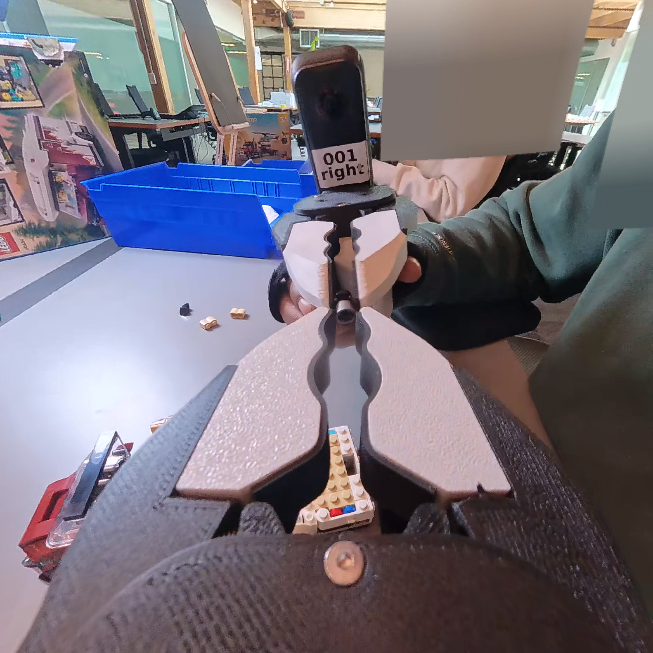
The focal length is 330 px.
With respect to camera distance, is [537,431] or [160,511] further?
[537,431]

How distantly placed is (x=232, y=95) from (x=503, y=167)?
35.40 inches

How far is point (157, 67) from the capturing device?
4.579 metres

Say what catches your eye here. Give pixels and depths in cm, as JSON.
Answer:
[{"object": "grey table", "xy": [121, 346], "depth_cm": 35.9}, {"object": "small grey tube", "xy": [344, 316], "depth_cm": 14.0}, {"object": "tan brick build", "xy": [342, 475], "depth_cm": 21.1}]

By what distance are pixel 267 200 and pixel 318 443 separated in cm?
68.2

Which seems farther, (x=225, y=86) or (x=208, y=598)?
(x=225, y=86)

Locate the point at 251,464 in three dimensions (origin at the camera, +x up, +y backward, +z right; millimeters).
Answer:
(-28, -68, -15)

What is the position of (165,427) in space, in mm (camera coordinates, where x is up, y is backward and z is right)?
(-23, -78, -36)

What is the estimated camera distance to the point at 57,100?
1.713 feet

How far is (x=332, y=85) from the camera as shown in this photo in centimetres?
20.7

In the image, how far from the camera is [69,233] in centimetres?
58.8

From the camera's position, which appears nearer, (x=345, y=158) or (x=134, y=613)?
(x=134, y=613)

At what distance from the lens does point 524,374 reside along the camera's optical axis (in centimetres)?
31.7

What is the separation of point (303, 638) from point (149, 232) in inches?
24.48

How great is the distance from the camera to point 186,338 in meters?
0.371

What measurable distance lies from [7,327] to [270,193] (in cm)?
46.2

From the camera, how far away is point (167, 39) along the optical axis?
516.0cm

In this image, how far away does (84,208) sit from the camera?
591 mm
